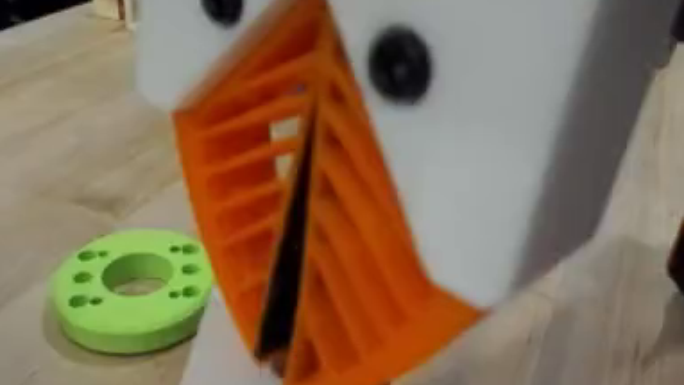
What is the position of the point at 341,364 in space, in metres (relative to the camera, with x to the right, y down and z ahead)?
(0.000, 0.036, 0.138)

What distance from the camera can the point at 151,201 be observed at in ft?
1.541

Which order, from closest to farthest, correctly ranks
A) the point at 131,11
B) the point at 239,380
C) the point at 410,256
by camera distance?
the point at 410,256, the point at 239,380, the point at 131,11

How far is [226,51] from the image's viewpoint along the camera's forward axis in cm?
13.2

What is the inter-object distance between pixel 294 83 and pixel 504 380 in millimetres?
277

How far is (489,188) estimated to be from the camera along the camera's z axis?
0.094m

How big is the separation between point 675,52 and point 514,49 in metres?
0.868

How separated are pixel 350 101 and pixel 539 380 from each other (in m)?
0.292

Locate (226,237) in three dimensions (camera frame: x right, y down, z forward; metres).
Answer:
(-0.027, 0.011, 0.156)

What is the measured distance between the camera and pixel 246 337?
159 mm

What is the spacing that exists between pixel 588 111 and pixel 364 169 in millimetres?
43

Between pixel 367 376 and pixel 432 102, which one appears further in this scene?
pixel 367 376

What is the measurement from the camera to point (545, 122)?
3.43 inches

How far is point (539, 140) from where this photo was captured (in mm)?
88

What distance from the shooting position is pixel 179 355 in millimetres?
355

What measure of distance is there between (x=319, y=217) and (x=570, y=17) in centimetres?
6.6

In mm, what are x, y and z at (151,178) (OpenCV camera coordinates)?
(-141, -11, 493)

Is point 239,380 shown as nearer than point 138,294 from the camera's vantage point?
Yes

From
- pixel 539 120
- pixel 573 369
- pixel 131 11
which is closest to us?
pixel 539 120

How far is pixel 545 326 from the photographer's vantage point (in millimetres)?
395

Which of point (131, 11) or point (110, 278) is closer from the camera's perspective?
point (110, 278)

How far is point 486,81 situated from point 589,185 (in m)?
0.025

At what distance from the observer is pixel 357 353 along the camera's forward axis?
0.451ft
